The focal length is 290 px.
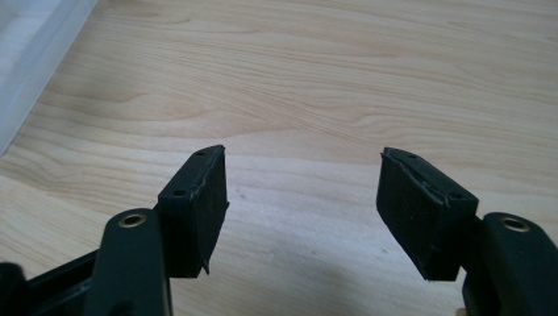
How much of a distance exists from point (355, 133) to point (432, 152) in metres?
0.045

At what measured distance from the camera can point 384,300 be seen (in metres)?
0.122

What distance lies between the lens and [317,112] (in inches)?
7.34

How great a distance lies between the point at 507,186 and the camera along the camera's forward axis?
15.4 centimetres

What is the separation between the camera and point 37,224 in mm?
144

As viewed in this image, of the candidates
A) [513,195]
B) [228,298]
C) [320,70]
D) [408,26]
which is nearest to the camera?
[228,298]

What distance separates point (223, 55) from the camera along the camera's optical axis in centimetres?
22.2

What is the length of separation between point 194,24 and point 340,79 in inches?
5.50

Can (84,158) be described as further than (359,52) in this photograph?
No

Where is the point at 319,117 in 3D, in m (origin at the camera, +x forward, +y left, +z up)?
(0.183, -0.026, 0.026)

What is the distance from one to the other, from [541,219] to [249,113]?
6.60 inches

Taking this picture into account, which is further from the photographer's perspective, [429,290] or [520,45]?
[520,45]

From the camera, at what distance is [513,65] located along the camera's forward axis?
0.213m

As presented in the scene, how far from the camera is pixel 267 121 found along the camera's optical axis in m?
0.182

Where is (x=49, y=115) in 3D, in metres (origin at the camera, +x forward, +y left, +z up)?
(0.187, 0.151, 0.028)

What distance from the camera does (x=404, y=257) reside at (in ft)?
0.433

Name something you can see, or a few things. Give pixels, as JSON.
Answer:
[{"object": "clear case", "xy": [33, 59]}]

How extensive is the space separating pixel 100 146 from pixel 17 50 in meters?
0.143
